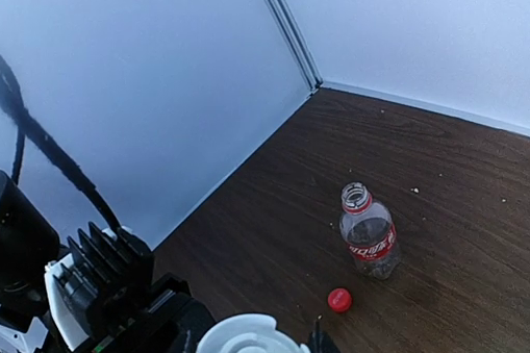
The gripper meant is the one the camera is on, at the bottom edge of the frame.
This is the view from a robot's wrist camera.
If the gripper moves 10 cm in the direction it points, is it still short of the red cap, or not? yes
Please report the left/right offset of the red cap from the gripper. (in centimeters) Answer in a sentence. The lateral move that lines the hand up with the red cap is 11.8 cm right.
How far must I translate sideways so my jaws align with the small bottle (centimeters)? Answer in a sentence. The lateral offset of the small bottle from the gripper fingertips is 12.8 cm right.
How far is the small bottle beyond where the jaws currently end, along the gripper axis (centimeters)? Answer in a sentence. The gripper's remaining advance to be level with the small bottle is 24.2 cm.
